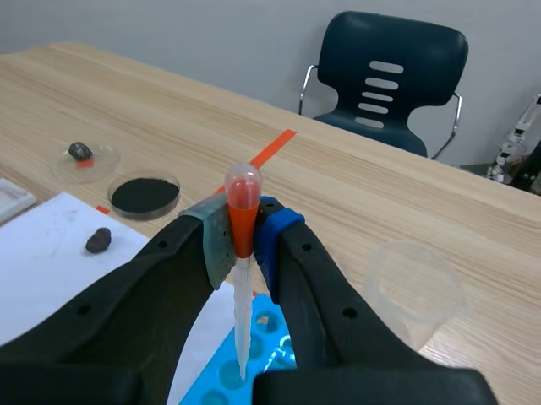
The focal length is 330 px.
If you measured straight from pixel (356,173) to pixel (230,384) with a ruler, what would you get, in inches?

15 in

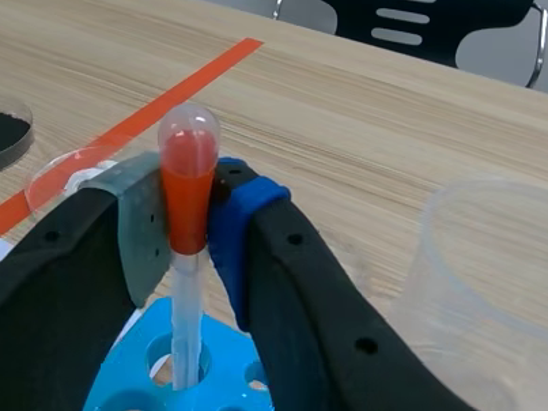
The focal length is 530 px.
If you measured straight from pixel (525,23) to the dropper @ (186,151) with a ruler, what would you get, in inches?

50 in

